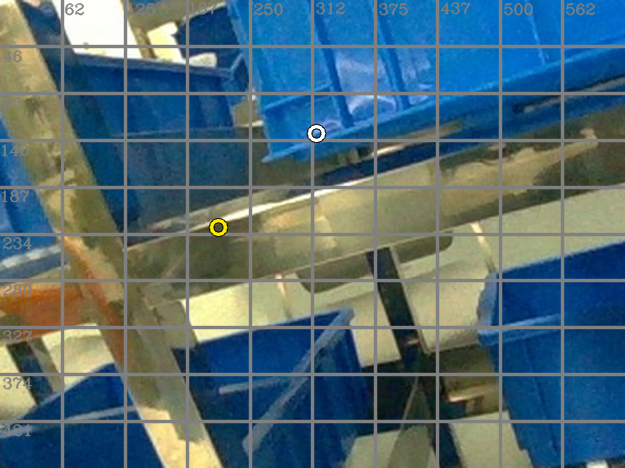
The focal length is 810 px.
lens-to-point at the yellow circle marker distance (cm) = 42
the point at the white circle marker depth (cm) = 39
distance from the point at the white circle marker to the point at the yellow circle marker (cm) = 7
